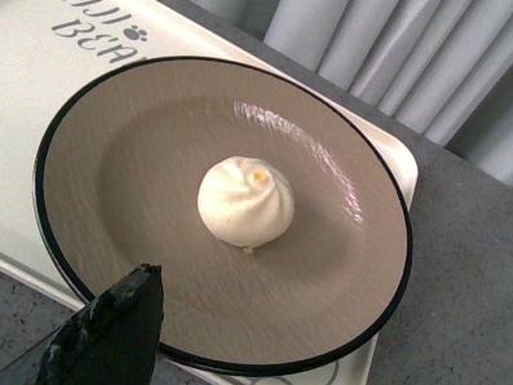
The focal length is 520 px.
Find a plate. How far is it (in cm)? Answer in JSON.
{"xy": [129, 149], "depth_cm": 31.5}
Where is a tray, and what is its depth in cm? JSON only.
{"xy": [5, 39], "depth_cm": 38.4}
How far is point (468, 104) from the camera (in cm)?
48.0
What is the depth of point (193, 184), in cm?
32.8
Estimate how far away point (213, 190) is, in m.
0.299
